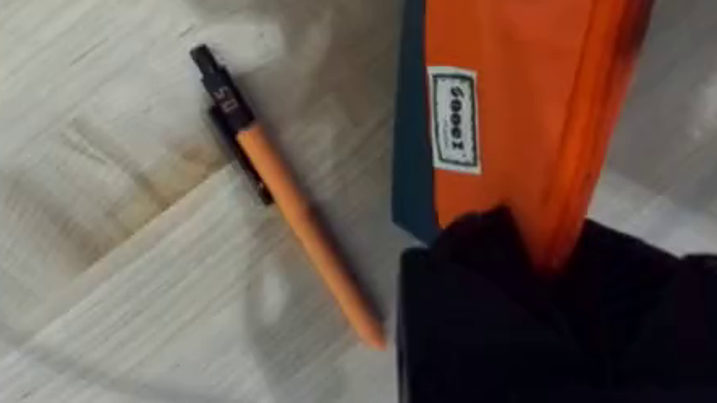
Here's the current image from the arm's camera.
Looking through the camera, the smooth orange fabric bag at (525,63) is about 7.1 in away.
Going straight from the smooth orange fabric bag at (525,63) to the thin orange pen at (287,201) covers 4.1 in.
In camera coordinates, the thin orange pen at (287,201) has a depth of 9.1 in.
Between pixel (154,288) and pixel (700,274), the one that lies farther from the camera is pixel (154,288).
